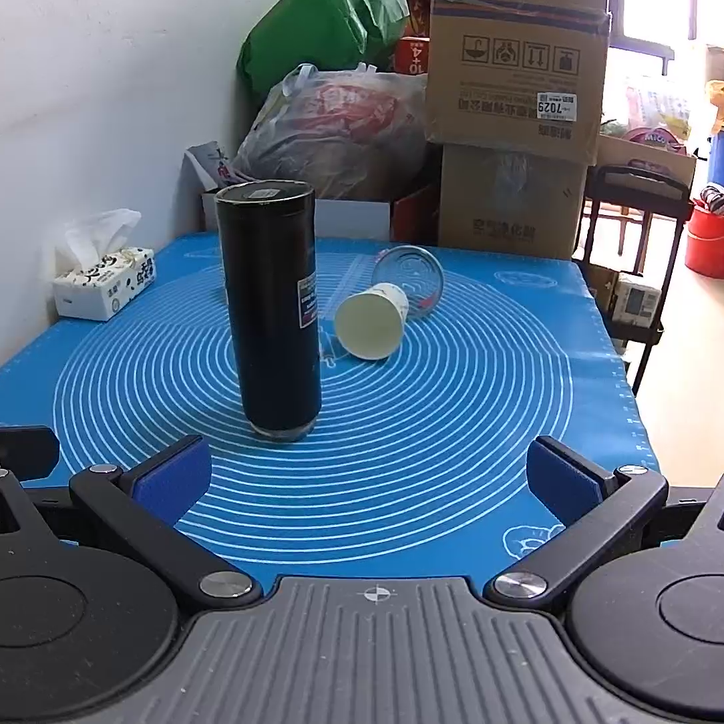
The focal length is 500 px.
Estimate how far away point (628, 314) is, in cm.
83.3
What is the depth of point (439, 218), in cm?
83.4
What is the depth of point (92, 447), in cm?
35.4
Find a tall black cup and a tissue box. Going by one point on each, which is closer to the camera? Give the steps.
Tall black cup: pixel (265, 218), depth ~ 29.6 cm
Tissue box: pixel (91, 294), depth ~ 52.5 cm
Comparison: 29.6 < 52.5
Closer to the camera: tall black cup
